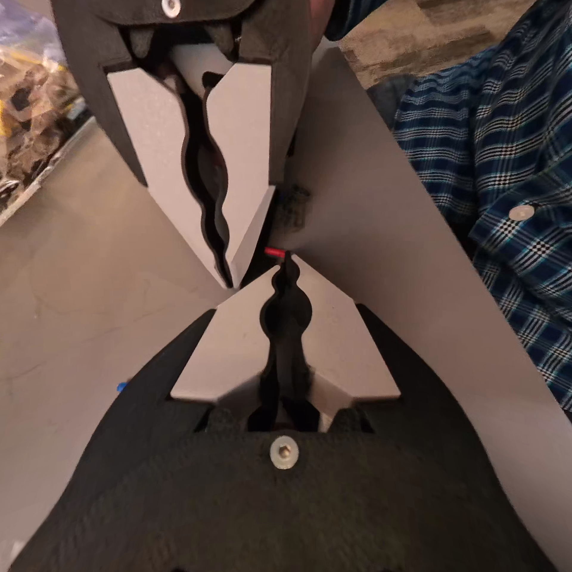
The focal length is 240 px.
(1) Any idea how far the point at (17, 182) is from the point at (201, 72)? Answer in cm. Just the number.
Solution: 14.4
(2) Please report how much more distance separates the camera from the point at (413, 107) than from the point at (289, 136). Answer in cm. Just the number.
Solution: 13.9
(3) farther from camera: the point at (201, 72) than the point at (17, 182)? True or false?
Solution: False.
(4) Distance of the point at (72, 259) relative to the point at (289, 136)? Answer in cm. Just the number.
Solution: 14.9
(5) What's the camera depth reading for the point at (307, 193)? Answer in cm. Just the number.
Solution: 17.1
(6) Can you tell how far the point at (72, 259) is from the camera? Answer in cm. Just the number.
Solution: 14.8
